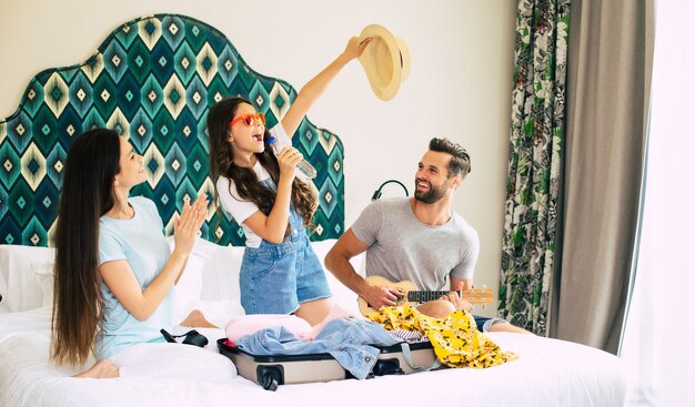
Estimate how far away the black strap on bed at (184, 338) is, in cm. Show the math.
Edges: (160, 332), (208, 339)
Actual size ≈ 14.2 cm
Size in the image = sqrt((208 - 160)^2 + (339 - 332)^2) = 49 px
Focal length ≈ 760 px
Depth = focal length * actual size / size in the image = 760 * 14.2 / 49 = 220.2 cm
